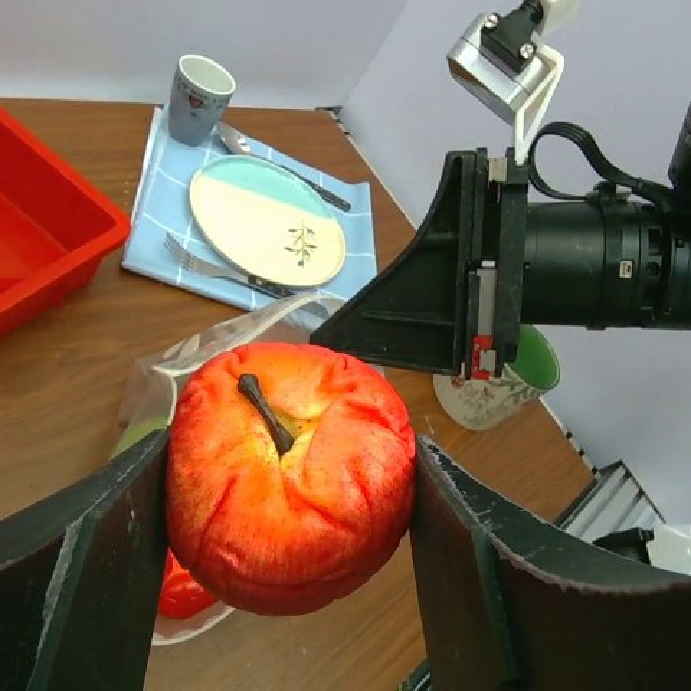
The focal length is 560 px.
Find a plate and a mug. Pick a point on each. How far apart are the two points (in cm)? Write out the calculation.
Plate: at (267, 220), depth ≈ 69.0 cm
Mug: at (500, 393), depth ≈ 63.0 cm
Offset across the image ≈ 33.9 cm
Depth offset = 69.0 - 63.0 = 6.0 cm
Straight-line distance = √(offset across the image² + depth offset²) = √(33.9² + 6.0²) = 34.4 cm
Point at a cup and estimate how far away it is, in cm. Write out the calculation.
Pixel: (197, 97)
Edge pixels: (175, 138), (214, 61)
Apparent size = √((214 - 175)² + (138 - 61)²) = 86 px
Physical size ≈ 10.2 cm
Depth = focal length · physical size / apparent size = 560 · 10.2 / 86 = 66.4 cm
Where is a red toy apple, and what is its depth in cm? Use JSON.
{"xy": [288, 472], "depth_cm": 11.4}
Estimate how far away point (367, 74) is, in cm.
94.1
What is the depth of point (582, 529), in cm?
69.1
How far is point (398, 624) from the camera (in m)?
0.503
